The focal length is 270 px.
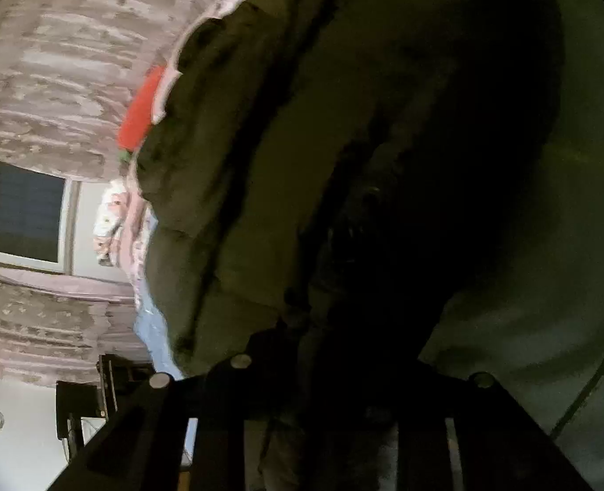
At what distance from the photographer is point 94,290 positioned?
121.7 centimetres

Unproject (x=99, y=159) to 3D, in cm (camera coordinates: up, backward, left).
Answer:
(44.0, -108.3, 107.7)

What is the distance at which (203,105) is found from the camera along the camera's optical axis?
22.5 cm

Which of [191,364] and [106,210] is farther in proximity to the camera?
[106,210]

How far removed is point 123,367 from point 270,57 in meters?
1.86

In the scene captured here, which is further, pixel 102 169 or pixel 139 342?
pixel 139 342

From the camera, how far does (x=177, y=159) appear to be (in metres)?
0.24

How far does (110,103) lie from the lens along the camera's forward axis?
103.4cm

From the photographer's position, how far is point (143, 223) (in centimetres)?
98.6

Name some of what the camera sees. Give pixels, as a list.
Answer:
- large dark olive padded jacket (275, 160)
- window (15, 208)

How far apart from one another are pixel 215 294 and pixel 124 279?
5.060 ft

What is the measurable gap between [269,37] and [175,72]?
3.350 ft

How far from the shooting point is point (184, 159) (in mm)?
239

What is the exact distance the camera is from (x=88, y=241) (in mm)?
1194

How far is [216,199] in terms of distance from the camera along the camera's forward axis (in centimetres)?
22.2

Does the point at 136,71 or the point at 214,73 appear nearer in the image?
the point at 214,73

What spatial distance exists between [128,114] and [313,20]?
4.458 feet

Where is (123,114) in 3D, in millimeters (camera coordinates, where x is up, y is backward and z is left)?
(700, -1106, 982)
